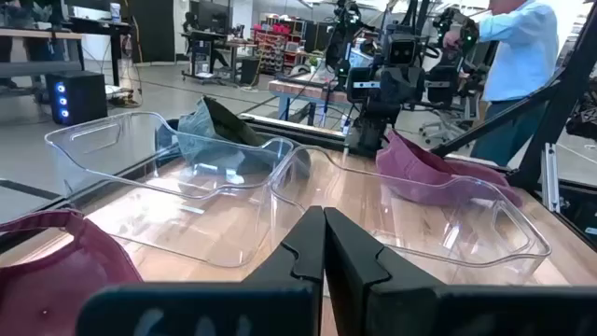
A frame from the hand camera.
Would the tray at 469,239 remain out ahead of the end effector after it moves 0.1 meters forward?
yes
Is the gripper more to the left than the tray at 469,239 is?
yes
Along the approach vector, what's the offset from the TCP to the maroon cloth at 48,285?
about 0.099 meters
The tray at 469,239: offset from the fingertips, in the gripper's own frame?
right 0.235 meters, then down 0.188 meters, then forward 0.282 meters
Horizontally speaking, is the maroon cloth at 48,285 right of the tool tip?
no
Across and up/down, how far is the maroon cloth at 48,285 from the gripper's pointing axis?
left 0.214 meters, then down 0.114 meters
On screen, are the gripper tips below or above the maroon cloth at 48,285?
above
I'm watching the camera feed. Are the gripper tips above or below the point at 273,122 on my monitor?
below
